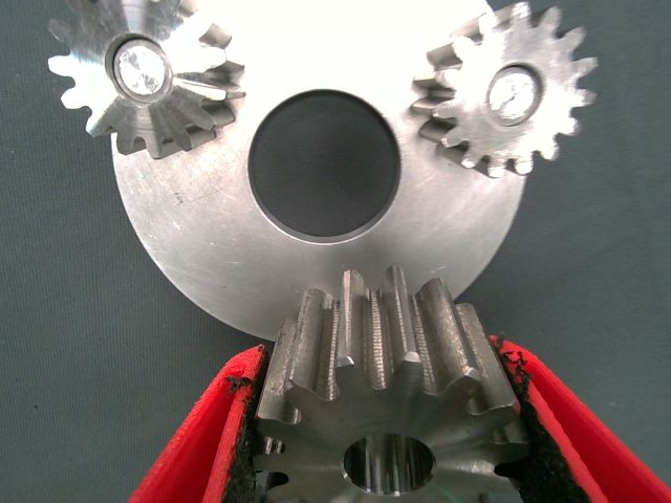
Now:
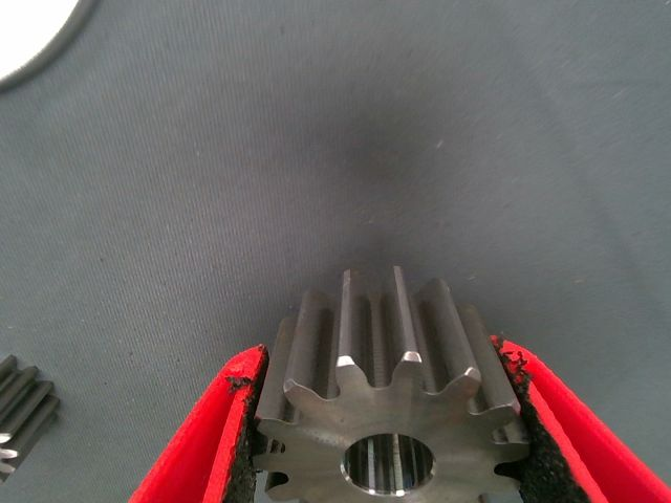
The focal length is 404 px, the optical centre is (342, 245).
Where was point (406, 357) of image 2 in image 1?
on the gripper
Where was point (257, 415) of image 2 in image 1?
on the gripper
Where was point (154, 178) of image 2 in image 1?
hidden
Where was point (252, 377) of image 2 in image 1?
on the gripper
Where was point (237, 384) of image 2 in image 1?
on the gripper
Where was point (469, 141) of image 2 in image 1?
[628, 396]
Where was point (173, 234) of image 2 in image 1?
hidden
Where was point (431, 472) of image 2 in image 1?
on the gripper
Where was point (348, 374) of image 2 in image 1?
moved
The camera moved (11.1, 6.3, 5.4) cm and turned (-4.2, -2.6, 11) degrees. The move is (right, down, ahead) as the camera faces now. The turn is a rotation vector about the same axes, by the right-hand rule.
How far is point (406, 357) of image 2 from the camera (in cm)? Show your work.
Match in image 1: it moves with the camera, so can't triangulate
Depth ≈ 6.3 cm
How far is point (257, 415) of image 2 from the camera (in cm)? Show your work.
Match in image 1: it moves with the camera, so can't triangulate
Depth ≈ 7.0 cm
